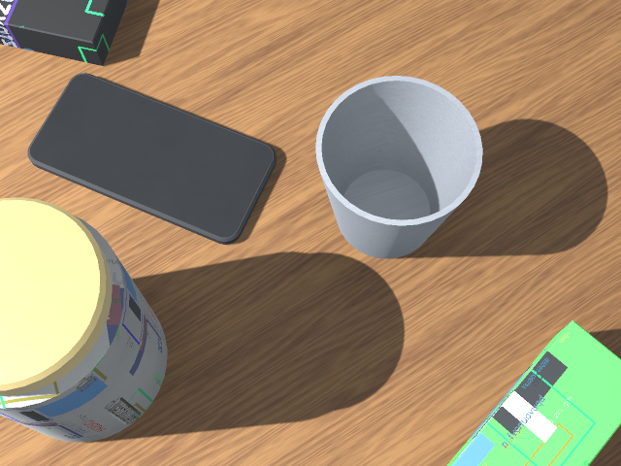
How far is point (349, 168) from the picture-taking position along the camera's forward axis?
1.610ft

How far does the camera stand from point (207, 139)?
0.512 meters

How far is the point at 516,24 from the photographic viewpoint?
55.1 centimetres

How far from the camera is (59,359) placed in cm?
32.9

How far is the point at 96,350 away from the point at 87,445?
130 millimetres

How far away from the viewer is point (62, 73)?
1.766 ft

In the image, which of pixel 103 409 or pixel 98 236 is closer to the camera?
pixel 98 236

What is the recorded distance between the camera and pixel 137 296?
0.395 m

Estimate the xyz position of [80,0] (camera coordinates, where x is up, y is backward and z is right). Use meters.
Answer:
(0.147, -0.525, -0.145)

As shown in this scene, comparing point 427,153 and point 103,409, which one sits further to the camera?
point 427,153

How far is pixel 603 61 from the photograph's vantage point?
1.774 ft

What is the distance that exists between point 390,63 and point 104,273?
0.891 feet

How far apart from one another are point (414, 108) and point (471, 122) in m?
0.038

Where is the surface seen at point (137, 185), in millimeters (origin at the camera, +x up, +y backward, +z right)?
(28, -501, -104)

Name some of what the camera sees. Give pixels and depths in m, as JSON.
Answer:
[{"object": "phone", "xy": [153, 157], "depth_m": 0.507}]

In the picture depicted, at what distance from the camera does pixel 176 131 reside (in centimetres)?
51.4

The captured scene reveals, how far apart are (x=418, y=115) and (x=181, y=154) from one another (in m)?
0.148
